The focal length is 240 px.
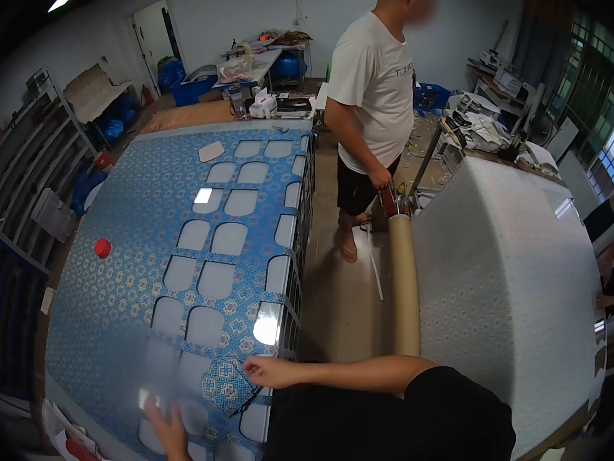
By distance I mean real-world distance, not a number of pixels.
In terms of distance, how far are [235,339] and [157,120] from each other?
5.167 ft

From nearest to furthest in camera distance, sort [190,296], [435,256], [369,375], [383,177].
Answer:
[369,375] → [190,296] → [383,177] → [435,256]

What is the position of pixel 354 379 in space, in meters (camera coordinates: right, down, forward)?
(0.089, 0.279, 0.373)

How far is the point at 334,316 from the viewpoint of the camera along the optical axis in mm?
1514

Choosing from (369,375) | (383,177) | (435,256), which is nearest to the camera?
(369,375)

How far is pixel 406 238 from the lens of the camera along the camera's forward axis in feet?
4.74

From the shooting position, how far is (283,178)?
898mm

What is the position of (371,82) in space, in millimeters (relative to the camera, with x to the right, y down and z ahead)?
(214, -490, 654)

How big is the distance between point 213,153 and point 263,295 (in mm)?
706

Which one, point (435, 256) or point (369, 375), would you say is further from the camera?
point (435, 256)

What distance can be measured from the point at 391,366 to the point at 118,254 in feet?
3.41

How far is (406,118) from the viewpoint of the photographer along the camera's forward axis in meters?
0.81

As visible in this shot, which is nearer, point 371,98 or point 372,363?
point 372,363

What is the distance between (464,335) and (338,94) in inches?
44.37

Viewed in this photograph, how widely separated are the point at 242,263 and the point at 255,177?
0.36m

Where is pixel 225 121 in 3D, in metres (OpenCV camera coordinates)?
(-0.461, -0.613, 1.170)

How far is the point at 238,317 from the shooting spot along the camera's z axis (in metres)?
0.64

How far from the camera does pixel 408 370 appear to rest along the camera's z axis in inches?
14.26

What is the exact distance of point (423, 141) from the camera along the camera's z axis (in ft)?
7.37

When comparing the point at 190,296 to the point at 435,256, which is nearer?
the point at 190,296

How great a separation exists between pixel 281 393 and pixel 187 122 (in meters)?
1.42

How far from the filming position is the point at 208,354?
57.7 centimetres

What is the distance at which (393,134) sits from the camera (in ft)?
2.78
